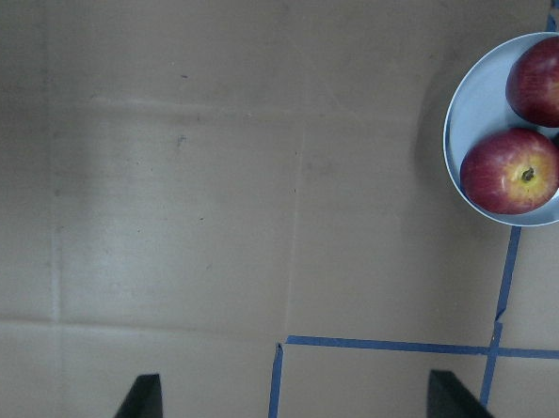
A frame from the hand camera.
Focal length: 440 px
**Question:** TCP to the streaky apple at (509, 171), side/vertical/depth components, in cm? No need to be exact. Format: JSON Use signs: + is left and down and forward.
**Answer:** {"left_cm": -20, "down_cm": -8, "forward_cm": 23}

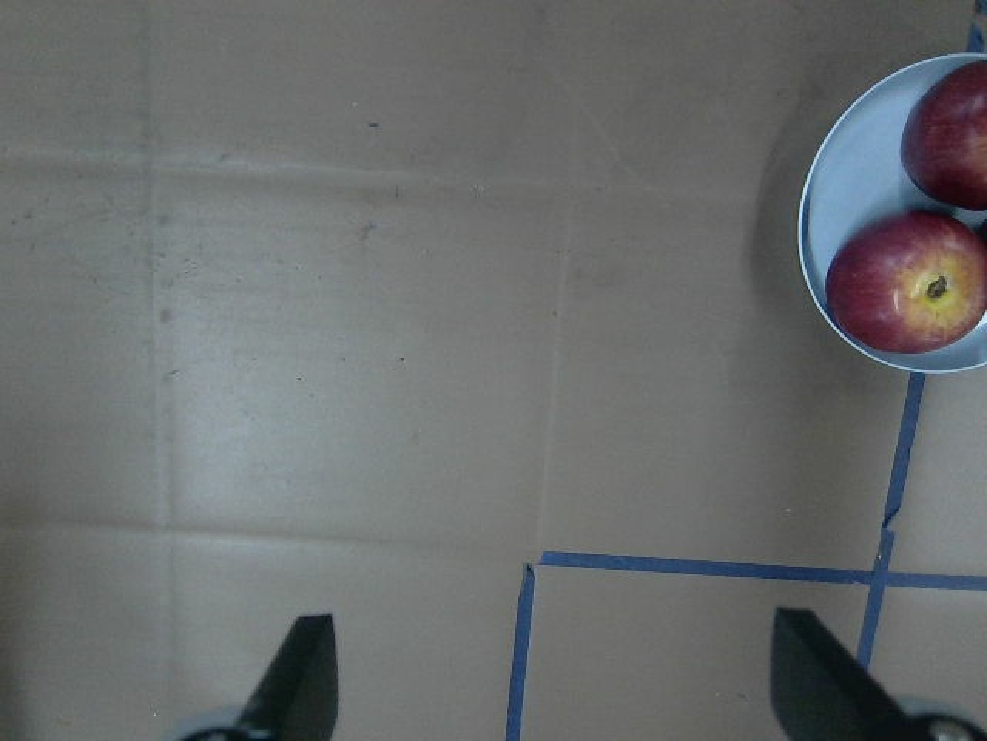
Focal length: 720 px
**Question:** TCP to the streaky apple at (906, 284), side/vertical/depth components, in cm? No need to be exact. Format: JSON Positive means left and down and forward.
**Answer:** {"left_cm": -20, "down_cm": -8, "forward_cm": 23}

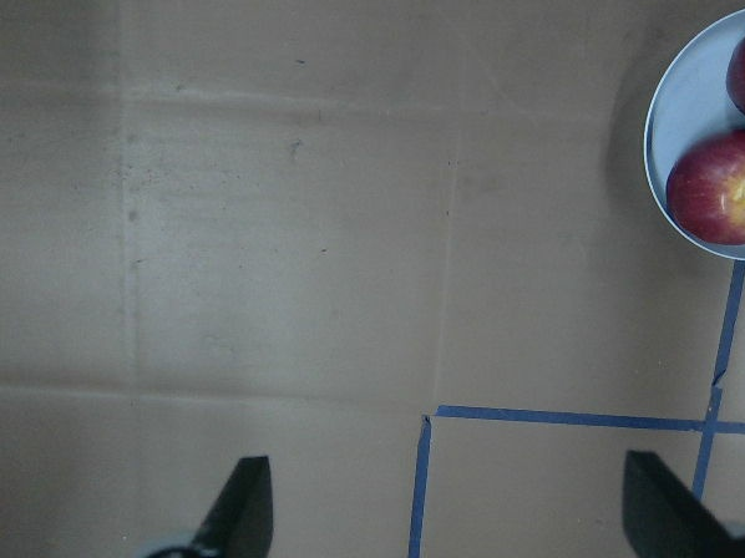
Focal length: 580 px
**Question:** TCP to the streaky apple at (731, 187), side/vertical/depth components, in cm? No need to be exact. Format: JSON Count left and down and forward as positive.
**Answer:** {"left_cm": -20, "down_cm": -8, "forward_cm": 23}

